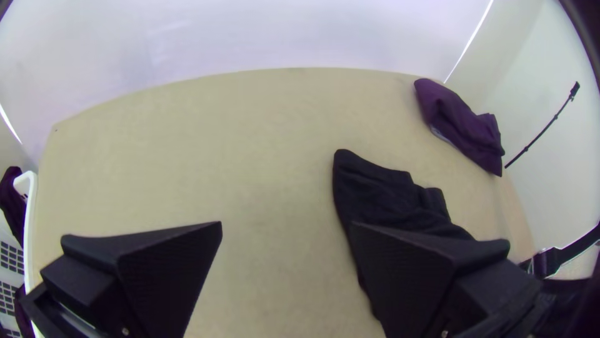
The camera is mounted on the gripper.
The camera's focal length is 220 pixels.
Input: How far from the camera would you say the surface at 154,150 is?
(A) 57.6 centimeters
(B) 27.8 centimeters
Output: B
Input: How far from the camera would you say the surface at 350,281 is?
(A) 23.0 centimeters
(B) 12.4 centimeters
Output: A
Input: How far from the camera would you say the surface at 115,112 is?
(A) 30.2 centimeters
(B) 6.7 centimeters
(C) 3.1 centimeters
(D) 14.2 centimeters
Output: A
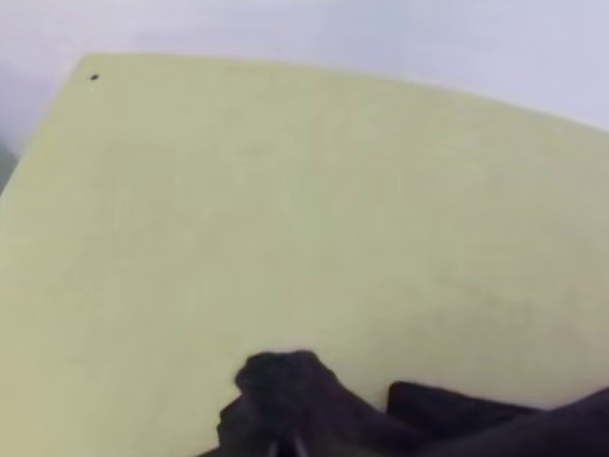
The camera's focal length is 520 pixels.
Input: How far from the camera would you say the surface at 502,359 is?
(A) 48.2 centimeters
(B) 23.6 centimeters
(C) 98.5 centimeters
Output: B
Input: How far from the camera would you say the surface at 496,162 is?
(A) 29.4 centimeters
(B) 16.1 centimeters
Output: A
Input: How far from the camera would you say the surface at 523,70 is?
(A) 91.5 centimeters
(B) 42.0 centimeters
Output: B
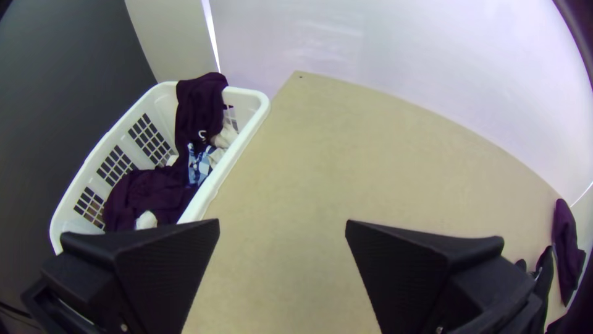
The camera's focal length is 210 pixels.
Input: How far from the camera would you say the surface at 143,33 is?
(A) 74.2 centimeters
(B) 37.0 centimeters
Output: A
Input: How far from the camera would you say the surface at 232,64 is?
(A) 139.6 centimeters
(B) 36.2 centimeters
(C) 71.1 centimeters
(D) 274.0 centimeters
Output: C
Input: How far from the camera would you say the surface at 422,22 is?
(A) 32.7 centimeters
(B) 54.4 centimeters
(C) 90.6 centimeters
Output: A
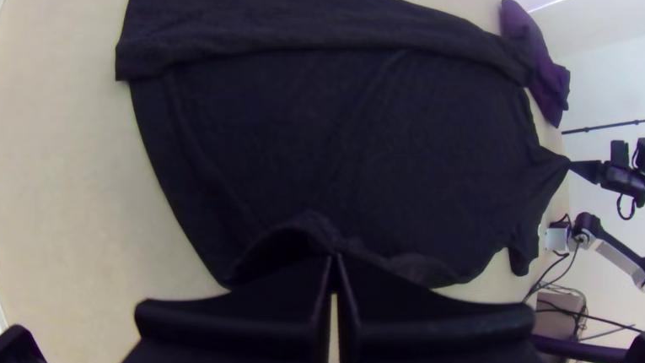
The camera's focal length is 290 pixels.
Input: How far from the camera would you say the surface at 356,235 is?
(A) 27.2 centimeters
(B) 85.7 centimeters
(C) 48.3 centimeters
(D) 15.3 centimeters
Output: A
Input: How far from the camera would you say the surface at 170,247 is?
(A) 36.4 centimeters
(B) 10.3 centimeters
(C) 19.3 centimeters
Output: C
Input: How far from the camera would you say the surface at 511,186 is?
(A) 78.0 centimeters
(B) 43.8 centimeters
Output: B
